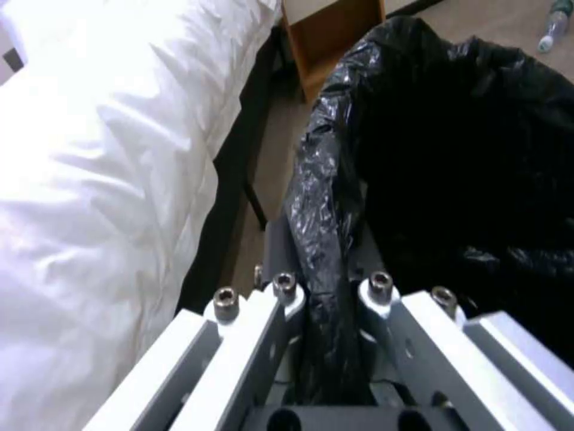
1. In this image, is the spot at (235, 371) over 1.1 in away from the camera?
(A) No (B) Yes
B
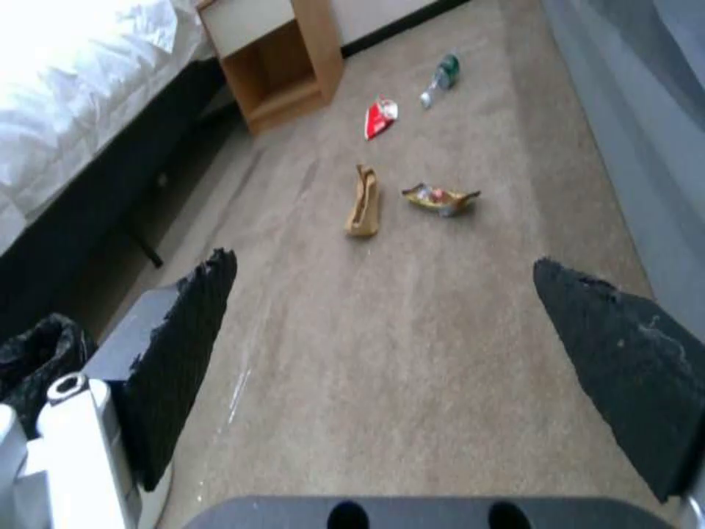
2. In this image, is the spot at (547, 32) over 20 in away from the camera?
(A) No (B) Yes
B
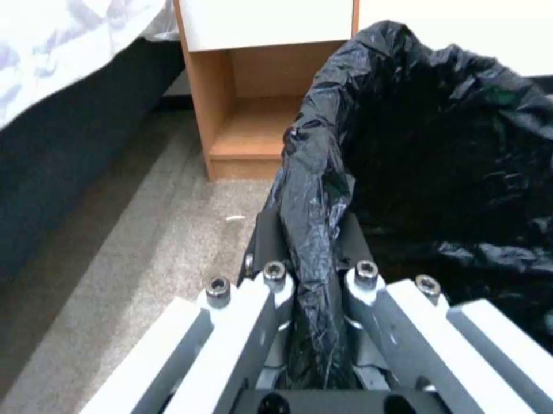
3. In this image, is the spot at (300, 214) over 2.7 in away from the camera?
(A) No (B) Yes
B
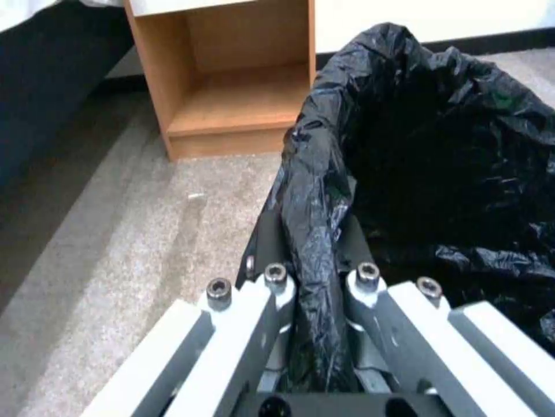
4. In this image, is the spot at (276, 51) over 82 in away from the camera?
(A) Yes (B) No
B
